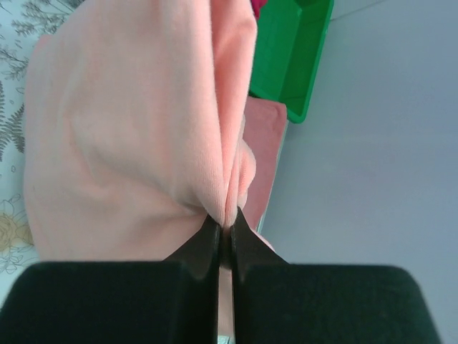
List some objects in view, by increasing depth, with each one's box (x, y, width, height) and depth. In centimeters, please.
red cloth: [243, 97, 44, 133], 39.3 cm
green plastic basket: [250, 0, 83, 123], 52.3 cm

